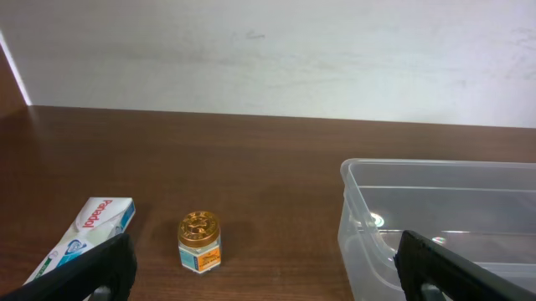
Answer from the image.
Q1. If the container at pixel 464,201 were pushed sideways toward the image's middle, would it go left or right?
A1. left

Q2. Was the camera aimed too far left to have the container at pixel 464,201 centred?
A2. yes

